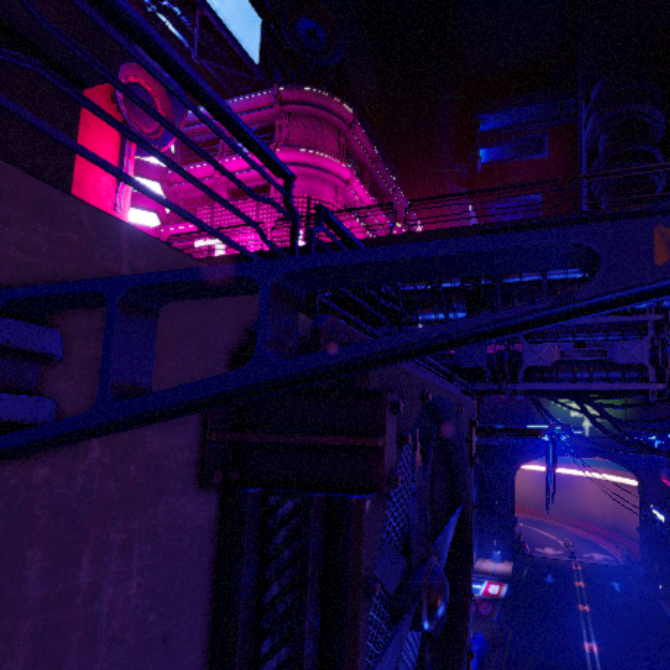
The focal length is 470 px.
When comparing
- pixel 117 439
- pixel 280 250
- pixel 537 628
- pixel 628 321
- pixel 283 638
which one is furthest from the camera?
pixel 537 628

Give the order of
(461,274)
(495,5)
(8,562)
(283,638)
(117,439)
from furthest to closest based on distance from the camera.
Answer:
(495,5) > (283,638) > (117,439) > (8,562) > (461,274)

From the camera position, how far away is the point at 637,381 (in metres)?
14.2

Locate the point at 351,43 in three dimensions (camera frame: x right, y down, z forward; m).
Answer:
(2.88, -41.13, 71.68)

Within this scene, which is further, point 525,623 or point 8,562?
point 525,623

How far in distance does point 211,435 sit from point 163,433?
0.34 metres

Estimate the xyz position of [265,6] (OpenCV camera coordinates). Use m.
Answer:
(-5.11, -25.29, 40.19)

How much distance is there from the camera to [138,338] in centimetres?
165

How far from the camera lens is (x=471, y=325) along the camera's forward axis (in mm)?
1068

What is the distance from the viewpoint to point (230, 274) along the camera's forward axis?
1.41 meters

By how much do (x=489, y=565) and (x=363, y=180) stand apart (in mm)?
37915

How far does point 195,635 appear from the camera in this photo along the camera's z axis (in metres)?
2.70

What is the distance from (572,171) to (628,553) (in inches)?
1823

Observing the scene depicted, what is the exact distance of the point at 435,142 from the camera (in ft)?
212

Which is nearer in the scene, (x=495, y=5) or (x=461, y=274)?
(x=461, y=274)

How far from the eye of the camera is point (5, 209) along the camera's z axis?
6.65 ft

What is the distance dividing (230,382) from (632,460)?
169ft

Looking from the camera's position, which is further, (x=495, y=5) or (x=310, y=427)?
(x=495, y=5)

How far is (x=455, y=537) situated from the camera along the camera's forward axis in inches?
233

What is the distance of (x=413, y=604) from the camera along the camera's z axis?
378 cm

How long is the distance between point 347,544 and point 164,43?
309 centimetres

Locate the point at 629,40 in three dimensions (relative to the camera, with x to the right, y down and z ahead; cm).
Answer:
(3319, -3274, 5303)

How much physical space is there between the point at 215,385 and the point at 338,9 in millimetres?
77971
